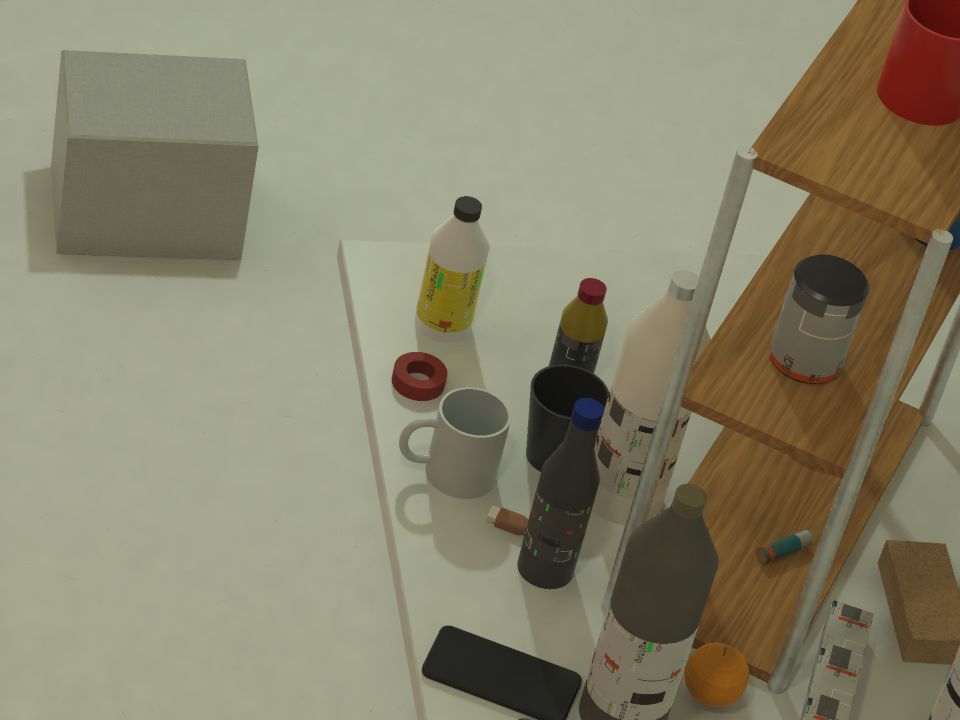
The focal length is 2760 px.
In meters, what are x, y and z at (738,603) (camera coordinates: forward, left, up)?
(2.875, -0.269, -0.254)

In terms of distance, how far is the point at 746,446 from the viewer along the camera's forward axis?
3.059 meters

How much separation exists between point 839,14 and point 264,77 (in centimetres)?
114.0

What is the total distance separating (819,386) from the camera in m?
2.698

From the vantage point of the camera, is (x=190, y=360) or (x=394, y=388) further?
(x=190, y=360)

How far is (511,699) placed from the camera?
2.729 m

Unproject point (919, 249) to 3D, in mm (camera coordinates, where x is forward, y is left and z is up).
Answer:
(2891, -460, 116)

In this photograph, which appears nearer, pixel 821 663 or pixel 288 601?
pixel 821 663

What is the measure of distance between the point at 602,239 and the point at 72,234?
0.872 metres

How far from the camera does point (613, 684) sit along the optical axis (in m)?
2.669

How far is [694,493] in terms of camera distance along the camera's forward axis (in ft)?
8.363

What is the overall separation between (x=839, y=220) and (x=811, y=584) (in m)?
0.421

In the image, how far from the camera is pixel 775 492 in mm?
3011

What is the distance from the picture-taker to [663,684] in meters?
2.662

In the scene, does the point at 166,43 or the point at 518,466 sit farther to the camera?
the point at 166,43

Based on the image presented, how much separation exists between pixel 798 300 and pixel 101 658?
1373 mm

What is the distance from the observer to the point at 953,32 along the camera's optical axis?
2564 millimetres

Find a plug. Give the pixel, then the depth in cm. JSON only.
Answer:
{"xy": [507, 520], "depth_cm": 290.5}
